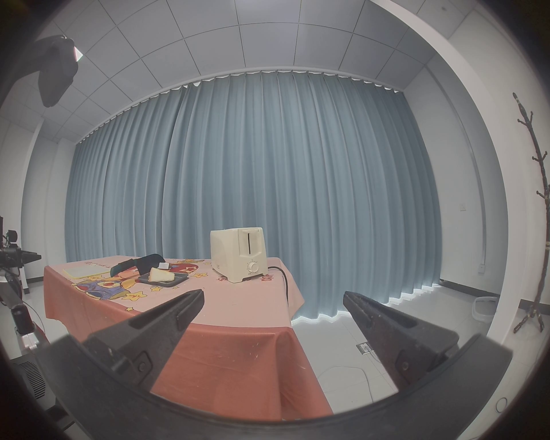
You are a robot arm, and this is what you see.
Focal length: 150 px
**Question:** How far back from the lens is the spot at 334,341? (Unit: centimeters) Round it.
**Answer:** 94 centimeters

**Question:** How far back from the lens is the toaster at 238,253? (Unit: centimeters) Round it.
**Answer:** 43 centimeters

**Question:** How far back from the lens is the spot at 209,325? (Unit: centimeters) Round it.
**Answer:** 21 centimeters

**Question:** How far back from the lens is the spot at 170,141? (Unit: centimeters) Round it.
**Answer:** 130 centimeters

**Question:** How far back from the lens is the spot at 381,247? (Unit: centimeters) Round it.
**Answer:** 128 centimeters

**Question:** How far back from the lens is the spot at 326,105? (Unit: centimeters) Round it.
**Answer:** 137 centimeters

